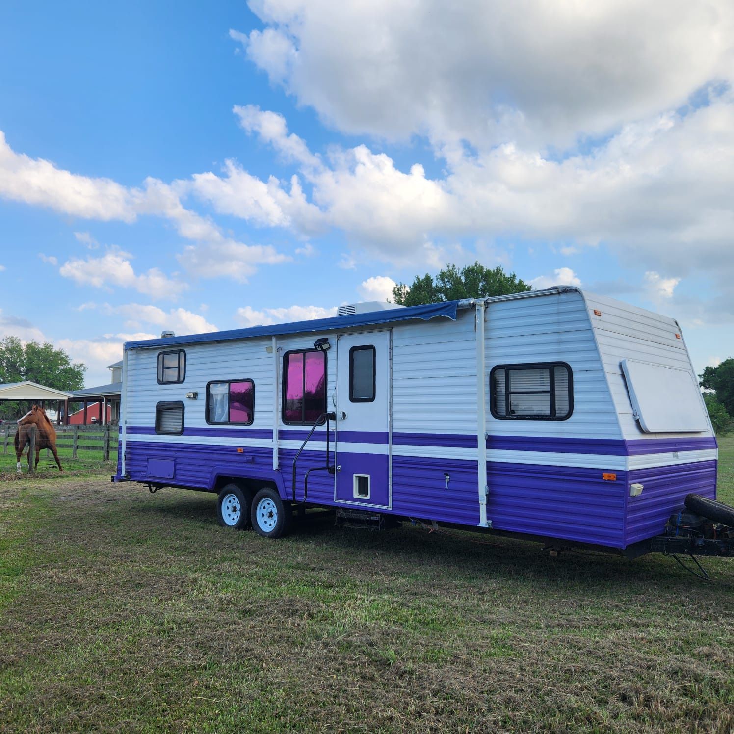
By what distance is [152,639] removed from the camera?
4.84 meters

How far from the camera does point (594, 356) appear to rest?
601cm

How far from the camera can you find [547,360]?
6.30m

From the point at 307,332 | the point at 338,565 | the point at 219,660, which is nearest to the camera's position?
the point at 219,660

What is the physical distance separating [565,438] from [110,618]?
4.38 metres

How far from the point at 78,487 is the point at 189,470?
19.7 feet

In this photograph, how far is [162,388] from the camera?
10.5 m

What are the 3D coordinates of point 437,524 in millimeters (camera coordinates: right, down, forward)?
(807, 1803, 7289)

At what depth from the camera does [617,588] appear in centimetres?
627

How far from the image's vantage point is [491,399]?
263 inches

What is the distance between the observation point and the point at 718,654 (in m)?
4.38

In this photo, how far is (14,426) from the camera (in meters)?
29.9

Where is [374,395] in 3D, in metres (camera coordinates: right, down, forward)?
(0.09, 0.35, 7.80)

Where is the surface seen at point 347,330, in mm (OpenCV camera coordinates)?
(-249, -463, 8156)

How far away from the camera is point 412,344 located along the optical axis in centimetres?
744

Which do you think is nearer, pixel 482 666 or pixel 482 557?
pixel 482 666

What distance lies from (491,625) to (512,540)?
3698 millimetres

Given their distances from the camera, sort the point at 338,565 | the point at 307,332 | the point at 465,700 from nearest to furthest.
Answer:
the point at 465,700 < the point at 338,565 < the point at 307,332

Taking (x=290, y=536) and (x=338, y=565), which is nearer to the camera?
(x=338, y=565)

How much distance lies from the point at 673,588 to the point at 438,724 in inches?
148

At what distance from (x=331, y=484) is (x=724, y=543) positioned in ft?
14.4

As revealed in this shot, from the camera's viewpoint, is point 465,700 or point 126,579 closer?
point 465,700

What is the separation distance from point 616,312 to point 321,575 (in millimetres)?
4097
